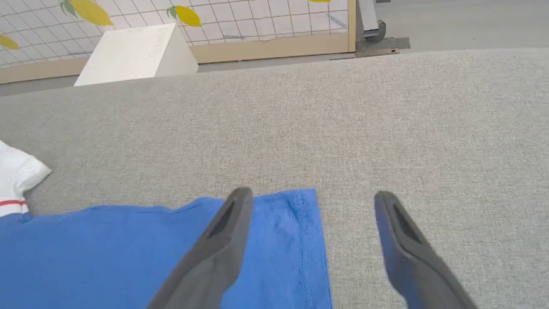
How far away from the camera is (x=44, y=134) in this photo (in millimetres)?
378

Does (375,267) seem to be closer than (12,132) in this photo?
Yes

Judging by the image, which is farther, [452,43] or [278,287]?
[452,43]

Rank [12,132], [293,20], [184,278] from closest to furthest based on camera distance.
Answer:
[184,278] < [12,132] < [293,20]

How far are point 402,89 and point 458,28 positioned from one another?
741 mm

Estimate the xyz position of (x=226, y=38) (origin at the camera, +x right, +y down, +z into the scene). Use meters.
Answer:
(-0.132, -0.326, 0.898)

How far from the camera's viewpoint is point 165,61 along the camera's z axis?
0.814 meters

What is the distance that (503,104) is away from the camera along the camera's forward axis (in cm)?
27.0

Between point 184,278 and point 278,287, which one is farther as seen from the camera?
point 278,287

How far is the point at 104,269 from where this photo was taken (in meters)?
0.255

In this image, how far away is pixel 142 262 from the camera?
25.1 centimetres

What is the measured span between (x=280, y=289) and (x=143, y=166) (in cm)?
18.3

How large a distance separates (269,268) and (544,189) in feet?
0.720

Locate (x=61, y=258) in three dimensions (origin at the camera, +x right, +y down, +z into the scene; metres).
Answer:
(-0.180, 0.088, 0.270)

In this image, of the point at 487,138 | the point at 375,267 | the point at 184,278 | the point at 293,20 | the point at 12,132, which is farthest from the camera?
the point at 293,20

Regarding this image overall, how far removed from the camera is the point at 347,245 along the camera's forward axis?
22.5 centimetres

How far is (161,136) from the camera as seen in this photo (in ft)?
1.095

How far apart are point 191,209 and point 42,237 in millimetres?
140

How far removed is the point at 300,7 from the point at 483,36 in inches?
20.60

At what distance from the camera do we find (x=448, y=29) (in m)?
0.865

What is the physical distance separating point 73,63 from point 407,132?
111.3cm

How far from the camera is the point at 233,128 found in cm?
32.1

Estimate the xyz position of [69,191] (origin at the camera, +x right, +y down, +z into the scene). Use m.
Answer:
(-0.199, 0.036, 0.314)
